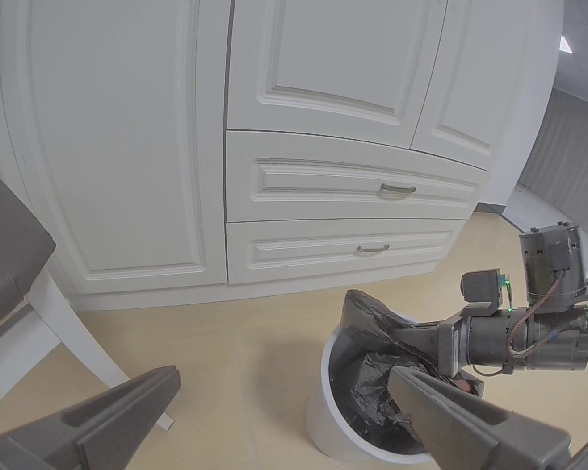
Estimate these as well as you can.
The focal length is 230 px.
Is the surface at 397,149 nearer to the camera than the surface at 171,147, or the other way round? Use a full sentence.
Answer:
Of the surface at 397,149 and the surface at 171,147, the one nearer the lens is the surface at 171,147.
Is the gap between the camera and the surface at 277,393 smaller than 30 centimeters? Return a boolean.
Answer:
false
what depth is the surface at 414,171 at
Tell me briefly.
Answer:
The depth of the surface at 414,171 is 52.4 centimeters.
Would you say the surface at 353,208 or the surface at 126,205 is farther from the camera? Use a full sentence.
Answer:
Seen from the camera, of the surface at 353,208 and the surface at 126,205 the further one is the surface at 353,208.
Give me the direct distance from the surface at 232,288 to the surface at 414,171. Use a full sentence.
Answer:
The surface at 414,171 lies at a distance from the surface at 232,288 of about 54.7 centimeters.
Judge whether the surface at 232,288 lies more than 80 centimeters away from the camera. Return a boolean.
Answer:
false
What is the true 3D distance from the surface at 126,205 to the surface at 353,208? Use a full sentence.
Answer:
The vector from the surface at 126,205 to the surface at 353,208 has a length of 48.0 centimeters.
